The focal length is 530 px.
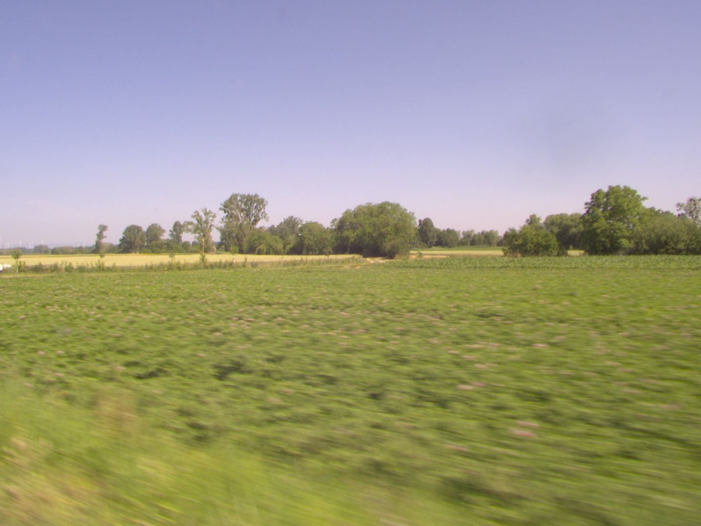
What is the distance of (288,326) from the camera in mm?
12121

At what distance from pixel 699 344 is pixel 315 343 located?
23.6 ft

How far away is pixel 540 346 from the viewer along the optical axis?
32.2 ft

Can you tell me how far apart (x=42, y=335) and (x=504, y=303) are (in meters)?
13.5

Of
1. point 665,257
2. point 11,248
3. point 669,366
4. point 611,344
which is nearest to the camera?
point 669,366

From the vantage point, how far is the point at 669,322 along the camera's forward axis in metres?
13.7

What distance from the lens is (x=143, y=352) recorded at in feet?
28.3

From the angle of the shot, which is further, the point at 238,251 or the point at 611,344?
the point at 238,251

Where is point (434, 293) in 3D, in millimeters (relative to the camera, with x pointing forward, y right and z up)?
(21498, 3355, -1180)

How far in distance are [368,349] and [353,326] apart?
2.57m

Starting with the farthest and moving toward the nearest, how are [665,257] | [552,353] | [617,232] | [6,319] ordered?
[617,232]
[665,257]
[6,319]
[552,353]

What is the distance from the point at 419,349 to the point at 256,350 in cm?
264

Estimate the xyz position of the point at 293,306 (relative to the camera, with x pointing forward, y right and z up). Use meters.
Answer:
(17.22, -1.87, -1.37)

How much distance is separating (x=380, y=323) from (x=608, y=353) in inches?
196

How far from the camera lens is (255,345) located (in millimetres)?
9658

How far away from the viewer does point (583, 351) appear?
894 centimetres

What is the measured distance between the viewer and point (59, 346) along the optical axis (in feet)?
29.4

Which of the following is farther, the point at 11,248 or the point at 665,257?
the point at 665,257

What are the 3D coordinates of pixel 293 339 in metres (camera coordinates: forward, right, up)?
(9.13, -1.00, -1.26)

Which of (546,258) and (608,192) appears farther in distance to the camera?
(608,192)

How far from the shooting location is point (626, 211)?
255 feet

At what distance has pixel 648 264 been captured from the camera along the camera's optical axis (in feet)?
180

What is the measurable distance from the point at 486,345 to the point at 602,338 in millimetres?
2534
